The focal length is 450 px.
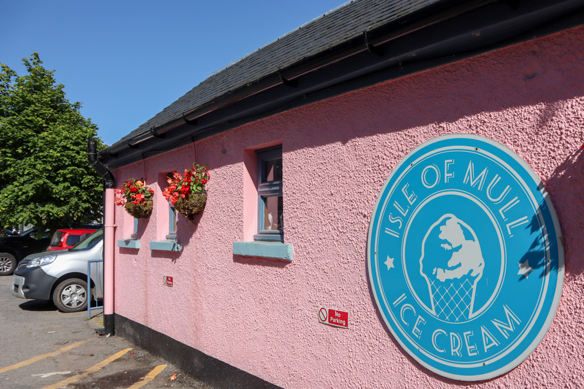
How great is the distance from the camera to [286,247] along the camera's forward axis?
165 inches

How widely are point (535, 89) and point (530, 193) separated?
1.96ft

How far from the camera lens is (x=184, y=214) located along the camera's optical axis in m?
5.63

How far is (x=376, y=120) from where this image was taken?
3457 mm

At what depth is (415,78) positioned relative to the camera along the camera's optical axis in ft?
10.5

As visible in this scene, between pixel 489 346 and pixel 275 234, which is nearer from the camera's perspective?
pixel 489 346

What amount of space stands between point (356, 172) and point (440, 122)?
2.67 feet

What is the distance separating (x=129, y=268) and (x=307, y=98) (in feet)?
17.1

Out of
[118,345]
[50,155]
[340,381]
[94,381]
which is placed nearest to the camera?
[340,381]

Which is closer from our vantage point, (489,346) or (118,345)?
(489,346)

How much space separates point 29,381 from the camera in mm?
5980

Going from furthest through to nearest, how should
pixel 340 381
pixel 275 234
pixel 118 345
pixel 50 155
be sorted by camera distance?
pixel 50 155, pixel 118 345, pixel 275 234, pixel 340 381

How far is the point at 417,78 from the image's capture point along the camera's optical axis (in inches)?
126

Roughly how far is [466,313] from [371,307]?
79 centimetres

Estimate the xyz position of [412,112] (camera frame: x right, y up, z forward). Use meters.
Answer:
(0.86, 0.59, 3.19)

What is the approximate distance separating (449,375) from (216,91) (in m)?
5.20

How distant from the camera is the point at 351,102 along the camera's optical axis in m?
3.70

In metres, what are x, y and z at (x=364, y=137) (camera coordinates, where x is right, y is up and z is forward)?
(0.58, 0.45, 3.54)

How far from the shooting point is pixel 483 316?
105 inches

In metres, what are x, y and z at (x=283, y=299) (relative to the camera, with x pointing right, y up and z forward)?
(-0.08, -1.00, 4.24)

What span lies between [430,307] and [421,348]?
0.92ft

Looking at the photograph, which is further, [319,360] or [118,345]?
[118,345]

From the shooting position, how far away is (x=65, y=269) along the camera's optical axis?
35.7ft
